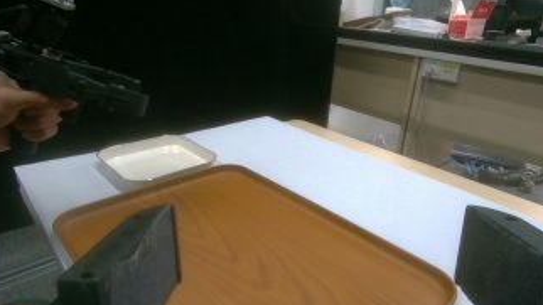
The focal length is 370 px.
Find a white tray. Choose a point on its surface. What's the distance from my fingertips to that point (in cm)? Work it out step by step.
Where the fingertips would meet: pixel (313, 218), depth ≈ 11.2 cm
White tray: pixel (157, 159), depth ≈ 61.1 cm
Ahead = object depth - fingertip depth = 61.1 - 11.2 = 49.9 cm
Right of the fingertips ≈ -22.0 cm
Down from the fingertips ≈ -6.9 cm
Straight-line distance = √(ahead² + right² + down²) = √(49.9² + (-22.0)² + (-6.9)²) = 55.0 cm
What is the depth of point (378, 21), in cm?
201.4
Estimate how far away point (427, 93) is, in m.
1.775
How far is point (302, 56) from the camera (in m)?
1.497
